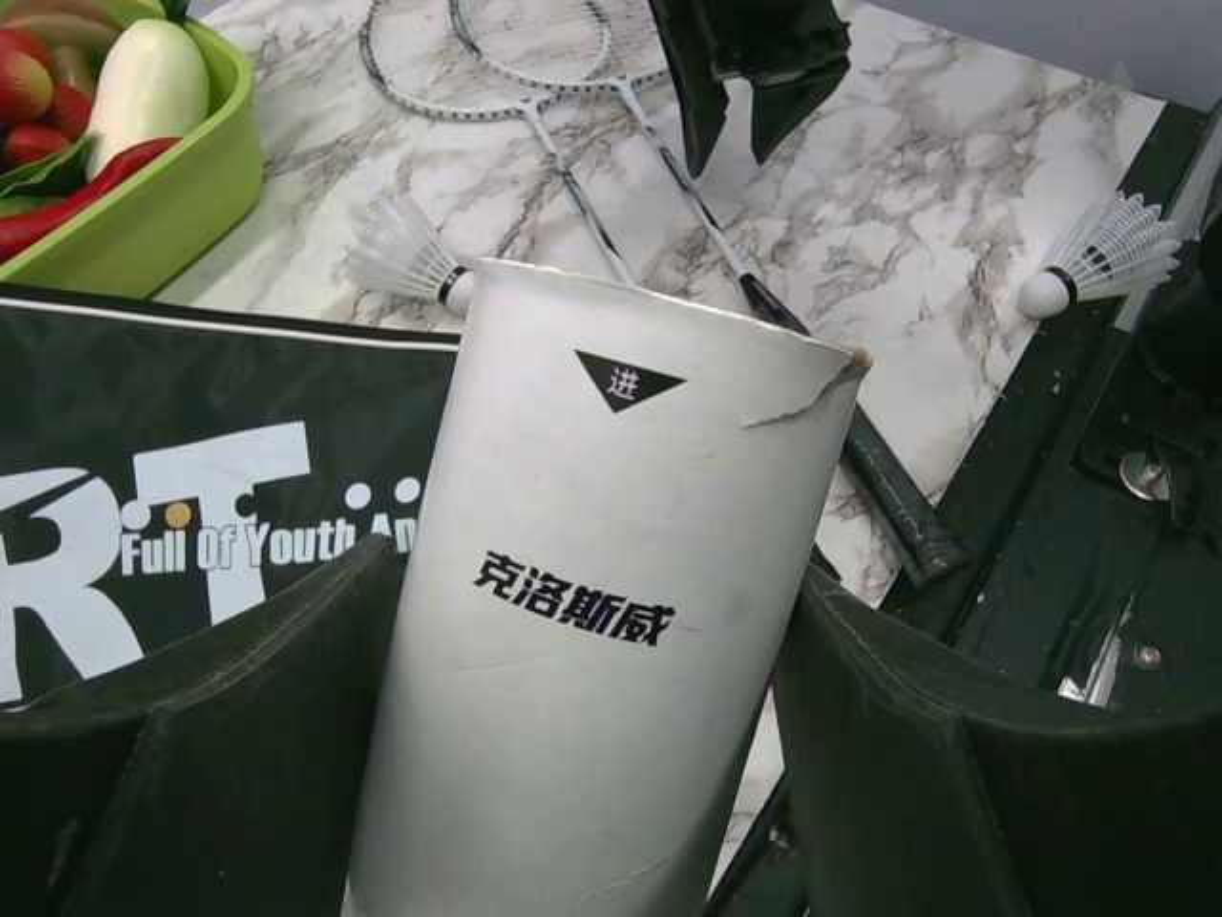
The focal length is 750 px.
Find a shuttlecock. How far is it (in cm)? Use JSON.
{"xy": [1117, 249], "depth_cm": 42.0}
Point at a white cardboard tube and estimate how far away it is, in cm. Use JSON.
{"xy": [638, 444], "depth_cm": 8.9}
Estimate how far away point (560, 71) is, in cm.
57.7
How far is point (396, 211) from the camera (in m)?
0.445
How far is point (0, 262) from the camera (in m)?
0.421
